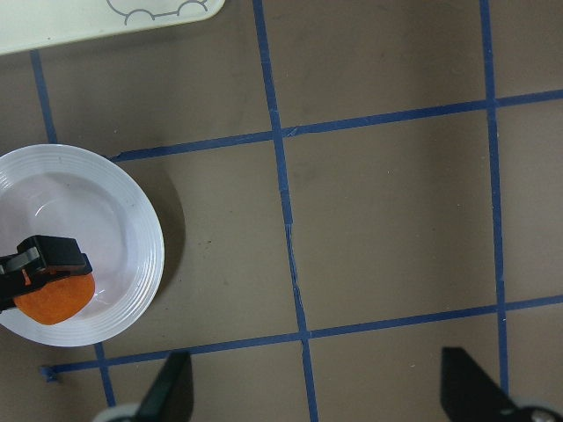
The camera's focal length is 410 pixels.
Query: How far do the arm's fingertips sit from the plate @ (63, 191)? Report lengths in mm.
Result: Approx. 393 mm
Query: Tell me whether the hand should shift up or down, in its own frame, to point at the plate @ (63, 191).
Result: Up
